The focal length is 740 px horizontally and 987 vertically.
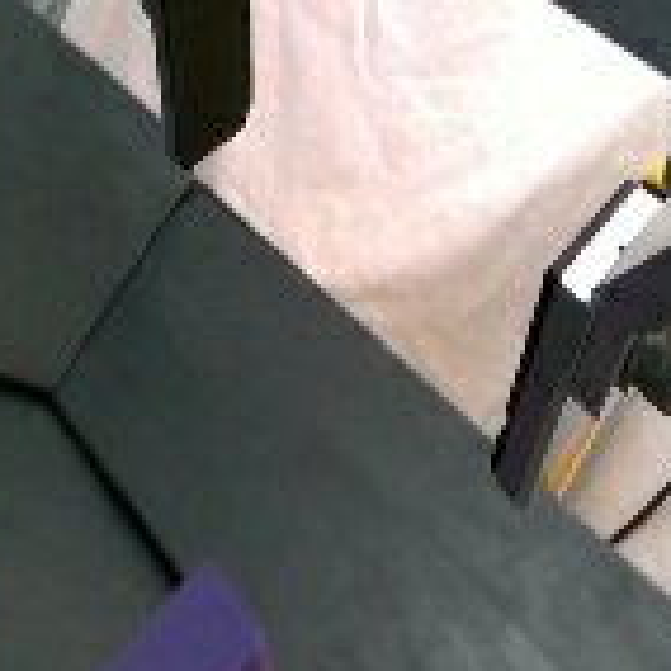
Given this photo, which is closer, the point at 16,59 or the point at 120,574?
the point at 120,574

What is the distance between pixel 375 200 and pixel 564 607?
338 mm

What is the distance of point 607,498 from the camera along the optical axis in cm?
53.5

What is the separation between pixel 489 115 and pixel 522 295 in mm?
135

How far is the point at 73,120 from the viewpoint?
53.6cm

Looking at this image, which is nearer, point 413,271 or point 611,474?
point 611,474

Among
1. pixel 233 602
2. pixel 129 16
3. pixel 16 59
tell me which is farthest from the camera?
pixel 129 16

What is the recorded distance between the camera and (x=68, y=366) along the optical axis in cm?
50.0

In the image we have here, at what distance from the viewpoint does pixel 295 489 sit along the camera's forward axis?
1.458 ft

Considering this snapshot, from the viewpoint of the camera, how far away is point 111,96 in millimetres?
575

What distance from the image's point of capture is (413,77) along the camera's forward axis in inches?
27.34

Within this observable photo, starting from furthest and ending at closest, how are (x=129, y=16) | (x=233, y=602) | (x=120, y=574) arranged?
(x=129, y=16), (x=120, y=574), (x=233, y=602)

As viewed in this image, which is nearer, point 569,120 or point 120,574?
point 120,574

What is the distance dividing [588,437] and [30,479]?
35.0 cm

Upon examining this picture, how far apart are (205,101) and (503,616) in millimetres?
307

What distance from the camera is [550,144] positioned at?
0.604 m

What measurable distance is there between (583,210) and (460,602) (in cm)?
27.5

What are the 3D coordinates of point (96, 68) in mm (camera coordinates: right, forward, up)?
(-182, 568, 152)

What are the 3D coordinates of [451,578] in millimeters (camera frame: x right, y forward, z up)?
(64, 410, -102)

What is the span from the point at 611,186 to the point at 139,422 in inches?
14.50

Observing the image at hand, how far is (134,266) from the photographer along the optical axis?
22.50 inches

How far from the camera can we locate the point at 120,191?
1.870 feet

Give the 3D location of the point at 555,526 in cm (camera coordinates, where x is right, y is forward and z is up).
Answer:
(13.0, 43.7, -8.5)
